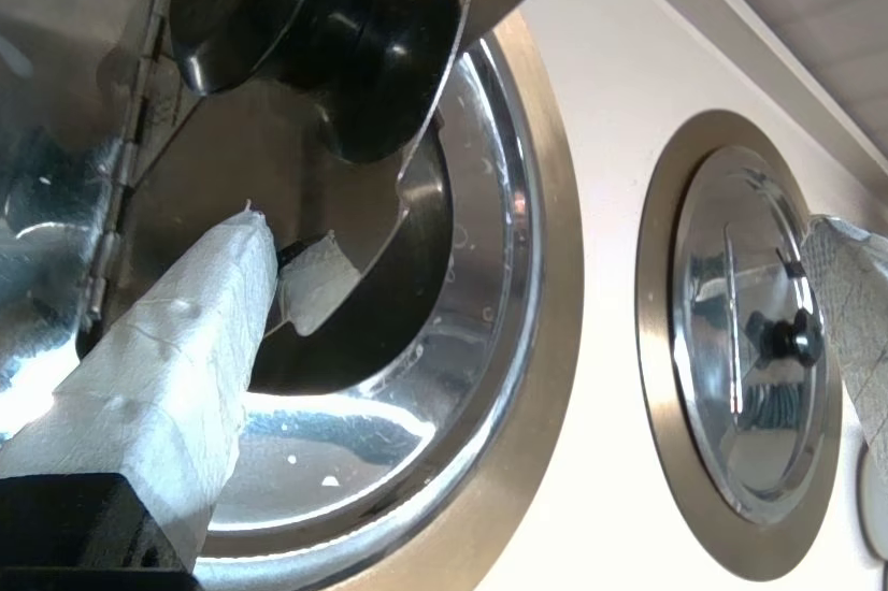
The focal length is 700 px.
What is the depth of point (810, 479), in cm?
47.2
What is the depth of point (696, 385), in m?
0.386
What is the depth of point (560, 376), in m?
0.306
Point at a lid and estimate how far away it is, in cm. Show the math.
Pixel: (741, 383)
Opposite edges: (689, 122), (779, 575)
Apparent span = √((779 - 689)² + (575 - 122)²) = 462 px
Actual span ≈ 28.8 cm
Distance from the camera = focal length · actual span / apparent span = 700 · 28.8 / 462 = 43.6 cm
